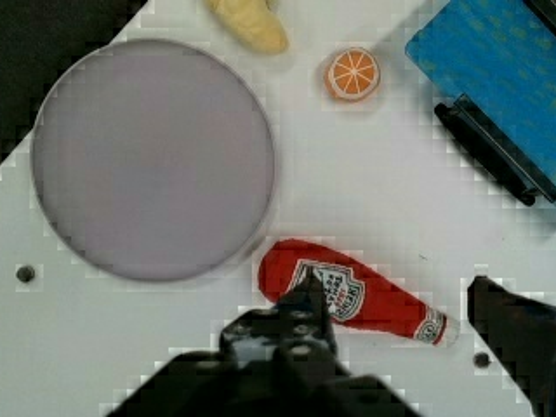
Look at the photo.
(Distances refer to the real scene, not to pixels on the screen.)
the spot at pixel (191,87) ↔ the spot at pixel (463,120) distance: 0.278 m
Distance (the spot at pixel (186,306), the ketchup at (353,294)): 0.181 m
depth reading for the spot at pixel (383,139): 0.577 m
